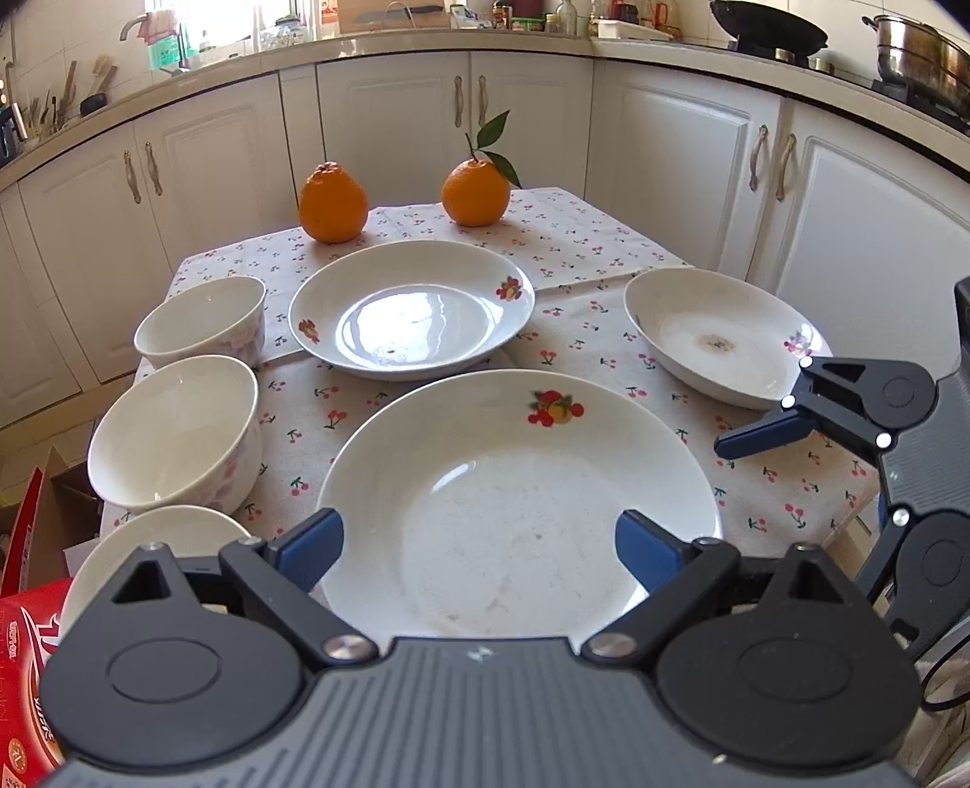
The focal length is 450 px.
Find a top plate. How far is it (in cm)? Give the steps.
Pixel: (405, 310)
Edges: (288, 315), (534, 305)
Size in pixels = sqrt((534 - 288)^2 + (315 - 305)^2) = 246 px
Real size: about 18.1 cm
Depth = focal length * real size / size in pixels = 450 * 18.1 / 246 = 33.1 cm
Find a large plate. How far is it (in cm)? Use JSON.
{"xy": [479, 499], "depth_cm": 22.9}
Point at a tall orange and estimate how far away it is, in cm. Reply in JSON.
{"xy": [331, 198], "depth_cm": 43.7}
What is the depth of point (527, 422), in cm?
25.8
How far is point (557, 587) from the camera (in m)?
0.194
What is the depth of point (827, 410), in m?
0.171
